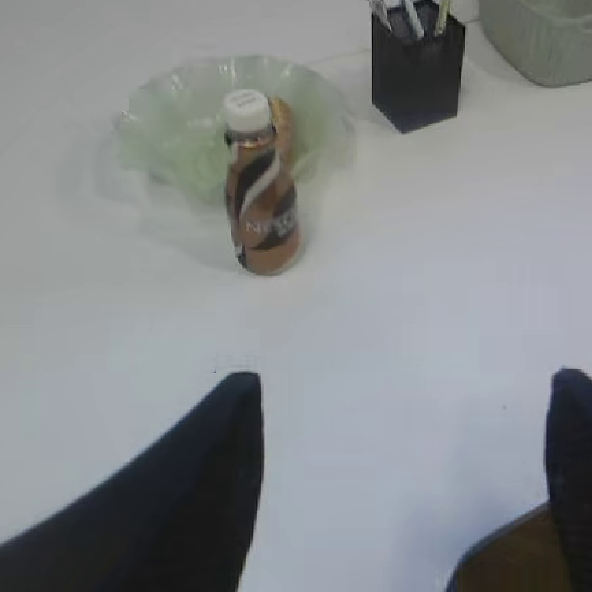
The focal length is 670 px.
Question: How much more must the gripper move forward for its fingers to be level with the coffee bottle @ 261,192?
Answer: Approx. 0.393 m.

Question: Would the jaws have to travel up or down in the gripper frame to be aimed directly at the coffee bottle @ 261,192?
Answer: Down.

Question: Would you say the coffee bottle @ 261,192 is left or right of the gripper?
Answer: Left.

